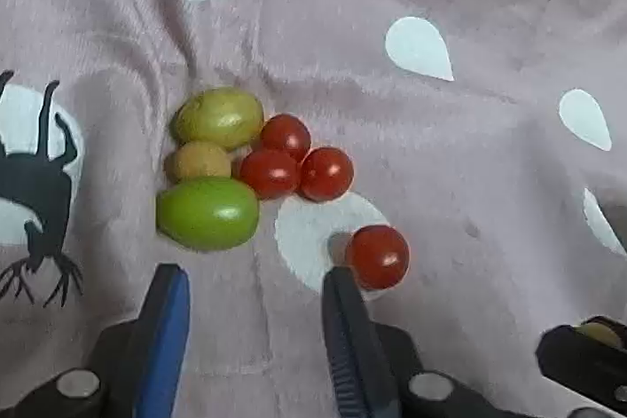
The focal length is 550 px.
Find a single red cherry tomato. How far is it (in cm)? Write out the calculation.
Pixel: (378, 256)
Endpoints: (344, 257), (410, 257)
Span in the image = 410 - 344 = 66 px
True span ≈ 3.1 cm
Distance from the camera = focal length × true span / span in the image = 550 × 3.1 / 66 = 25.8 cm
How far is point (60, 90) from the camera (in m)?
0.24
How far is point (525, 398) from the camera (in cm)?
22.5
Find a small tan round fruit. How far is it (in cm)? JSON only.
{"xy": [199, 162], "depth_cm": 25.3}
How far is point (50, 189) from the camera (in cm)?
22.6
